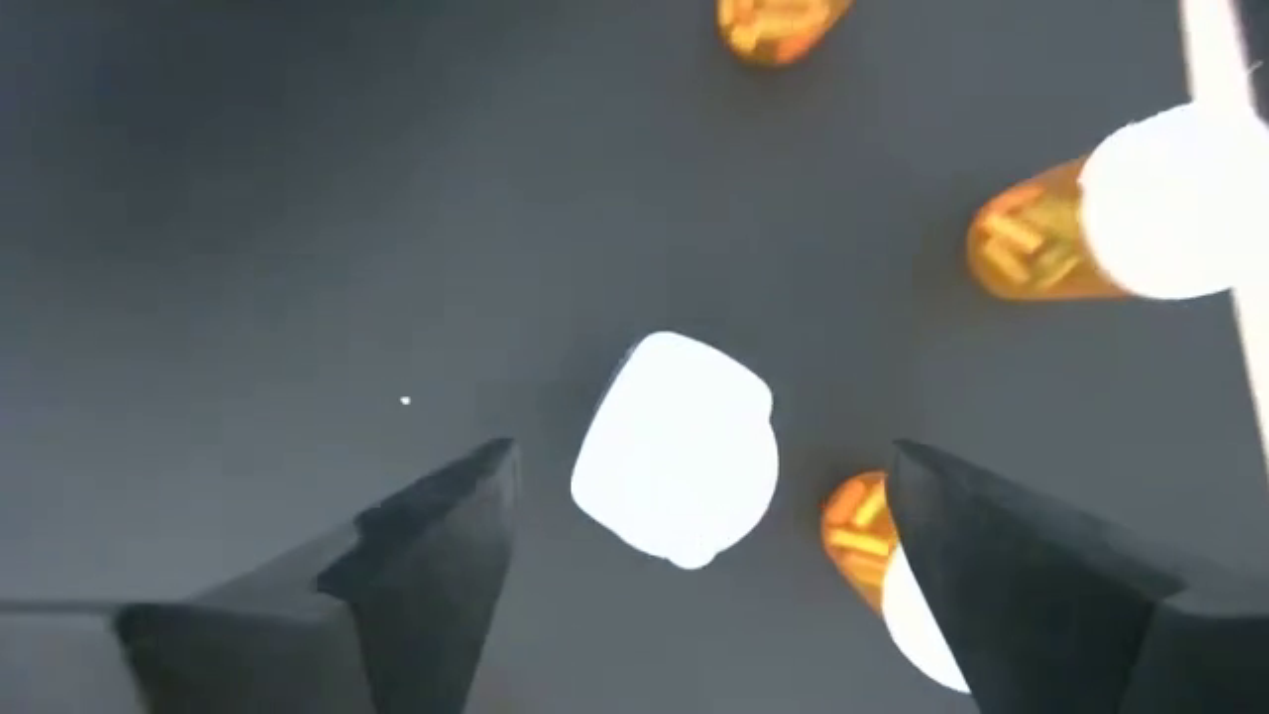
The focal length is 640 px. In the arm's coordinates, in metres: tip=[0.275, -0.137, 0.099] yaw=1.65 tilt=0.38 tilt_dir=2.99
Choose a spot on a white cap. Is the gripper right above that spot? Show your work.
White cap: at (675, 447)
Where the gripper would land: (688, 466)
Error right in the picture ≈ -0.003 m
Error up in the picture ≈ 0.003 m
Picture right, in the arm's axes = (cos(yaw), sin(yaw)) = (cos(1.65), sin(1.65)) = (-0.079, 0.997)
Picture up, in the arm's axes = (-sin(yaw), cos(yaw)) = (-0.997, -0.079)
Move = error right × picture right + error up × picture up = -0.003 × (-0.079, 0.997) + 0.003 × (-0.997, -0.079) = (-0.003, -0.003) m
Target = tip + move = (0.275, -0.137) + (-0.003, -0.003) = (0.272, -0.140) m
Distance to move = √((-0.003)² + (-0.003)²) = 0.004 m
Lined up (within 0.02 m)? 0.004 < 0.02, so yes
